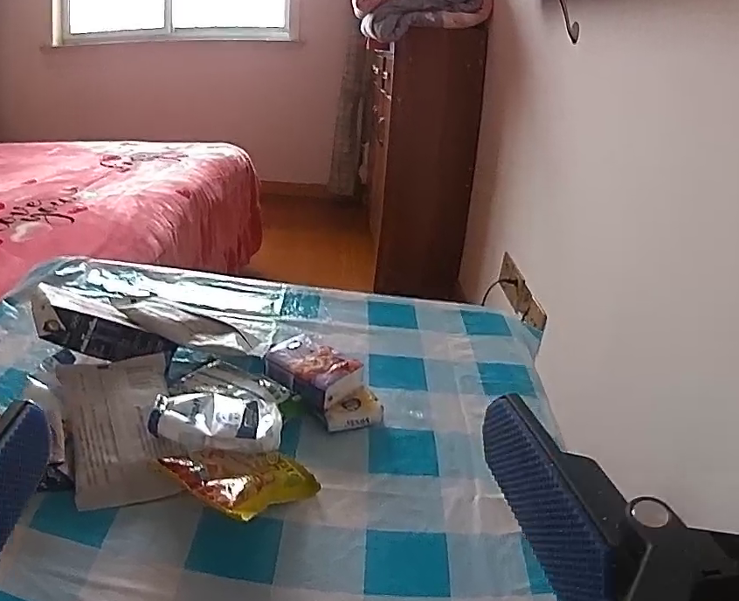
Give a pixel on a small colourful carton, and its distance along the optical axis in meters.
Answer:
(315, 371), 0.445 meters

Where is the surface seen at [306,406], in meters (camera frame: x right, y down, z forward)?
(-0.051, 0.089, 0.445)

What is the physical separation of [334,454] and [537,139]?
1023 mm

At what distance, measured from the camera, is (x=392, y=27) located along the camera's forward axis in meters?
1.510

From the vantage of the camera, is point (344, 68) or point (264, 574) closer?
point (264, 574)

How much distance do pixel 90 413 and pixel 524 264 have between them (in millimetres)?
1096

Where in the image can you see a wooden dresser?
(428, 155)

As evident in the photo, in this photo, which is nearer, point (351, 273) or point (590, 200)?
point (590, 200)

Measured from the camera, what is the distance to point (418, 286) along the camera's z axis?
77.79 inches

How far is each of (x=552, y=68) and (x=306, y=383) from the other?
98.1 centimetres

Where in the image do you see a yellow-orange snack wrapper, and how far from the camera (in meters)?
(239, 475), 0.335 meters

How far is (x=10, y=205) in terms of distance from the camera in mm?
1090

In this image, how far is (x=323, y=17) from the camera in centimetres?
250.3

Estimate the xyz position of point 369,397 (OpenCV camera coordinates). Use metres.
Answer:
(0.001, 0.084, 0.465)

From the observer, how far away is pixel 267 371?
0.467 metres

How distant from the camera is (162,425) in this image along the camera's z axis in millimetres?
349

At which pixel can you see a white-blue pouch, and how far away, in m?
[212, 421], 0.360 m

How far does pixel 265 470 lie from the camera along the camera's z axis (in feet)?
1.165

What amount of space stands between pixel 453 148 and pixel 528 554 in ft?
5.178

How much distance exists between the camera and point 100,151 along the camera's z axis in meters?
1.717

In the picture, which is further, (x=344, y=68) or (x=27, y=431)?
(x=344, y=68)

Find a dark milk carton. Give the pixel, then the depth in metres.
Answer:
[100,335], 0.409 metres
